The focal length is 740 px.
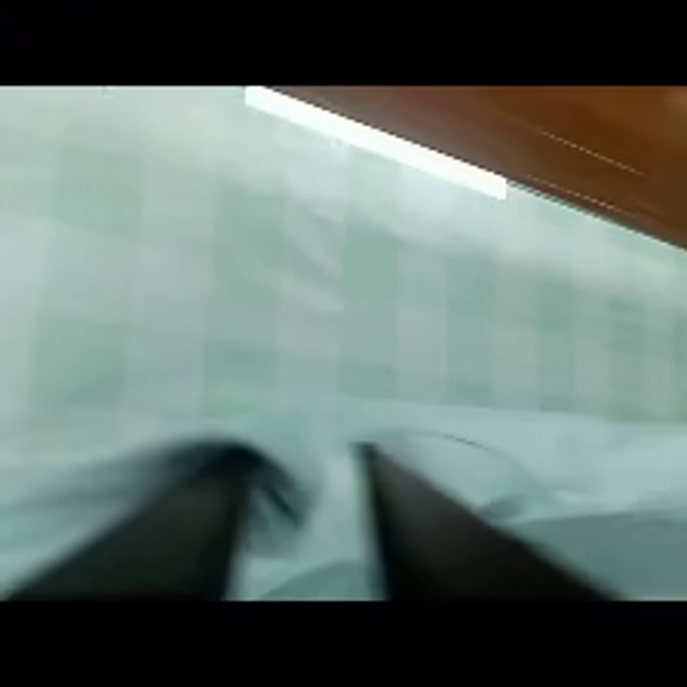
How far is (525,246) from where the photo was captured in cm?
48.9

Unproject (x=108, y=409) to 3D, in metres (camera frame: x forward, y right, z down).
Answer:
(0.327, -0.094, 0.024)

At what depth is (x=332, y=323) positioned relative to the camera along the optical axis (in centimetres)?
39.8

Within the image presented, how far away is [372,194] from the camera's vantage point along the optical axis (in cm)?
42.5

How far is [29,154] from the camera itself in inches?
12.70

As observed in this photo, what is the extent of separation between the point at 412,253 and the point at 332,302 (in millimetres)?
67

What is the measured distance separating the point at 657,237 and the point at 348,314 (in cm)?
30.9

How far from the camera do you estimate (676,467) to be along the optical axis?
1.792 feet

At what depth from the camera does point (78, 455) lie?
1.038 feet

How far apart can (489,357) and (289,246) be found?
0.495ft

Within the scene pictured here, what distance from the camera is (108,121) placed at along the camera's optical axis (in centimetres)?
34.4

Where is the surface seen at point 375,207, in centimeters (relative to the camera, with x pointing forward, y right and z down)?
(42.4, 3.2, -8.6)

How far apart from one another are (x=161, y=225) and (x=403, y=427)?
0.171 meters

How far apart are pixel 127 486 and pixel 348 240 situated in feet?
0.590

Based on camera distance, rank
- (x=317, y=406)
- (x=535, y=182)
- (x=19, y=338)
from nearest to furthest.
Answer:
(x=19, y=338), (x=317, y=406), (x=535, y=182)

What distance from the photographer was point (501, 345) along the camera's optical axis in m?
0.465

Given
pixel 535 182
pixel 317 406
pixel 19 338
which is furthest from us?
pixel 535 182

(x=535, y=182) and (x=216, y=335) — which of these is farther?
(x=535, y=182)

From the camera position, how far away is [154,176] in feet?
1.159

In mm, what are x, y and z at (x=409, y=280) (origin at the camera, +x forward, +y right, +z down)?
(432, 52, -44)

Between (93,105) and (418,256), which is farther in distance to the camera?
(418,256)

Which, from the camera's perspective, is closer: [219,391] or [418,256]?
[219,391]

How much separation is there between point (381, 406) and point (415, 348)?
43 mm
